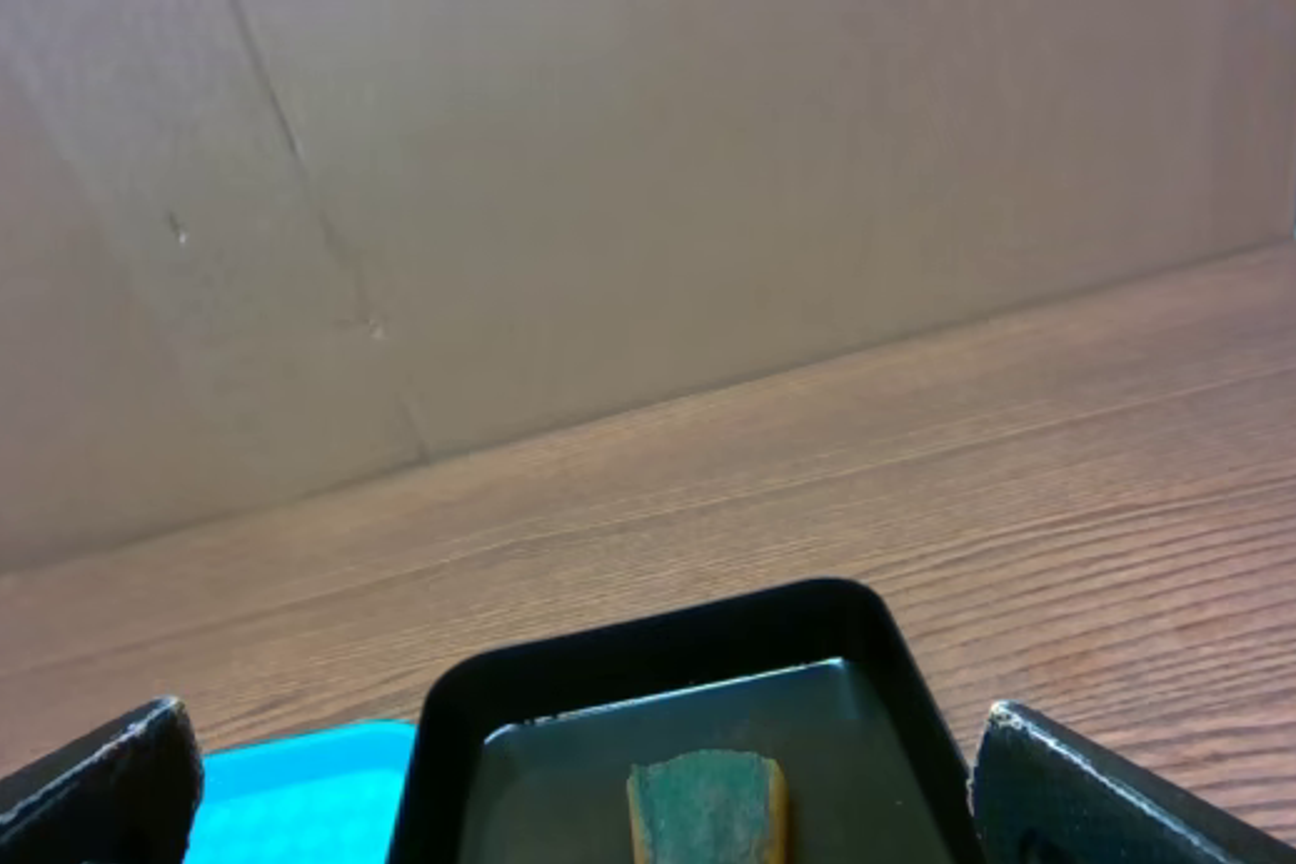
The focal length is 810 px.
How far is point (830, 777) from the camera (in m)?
0.289
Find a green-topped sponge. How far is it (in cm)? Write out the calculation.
Pixel: (707, 800)
Opposite edges: (633, 824), (785, 824)
Apparent size = 785 - 633 = 152 px
Real size ≈ 2.9 cm
Distance from the camera = focal length * real size / apparent size = 810 * 2.9 / 152 = 15.5 cm
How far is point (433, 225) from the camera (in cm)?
57.6
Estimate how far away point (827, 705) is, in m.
0.318
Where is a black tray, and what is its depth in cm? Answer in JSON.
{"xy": [770, 672], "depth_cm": 33.9}
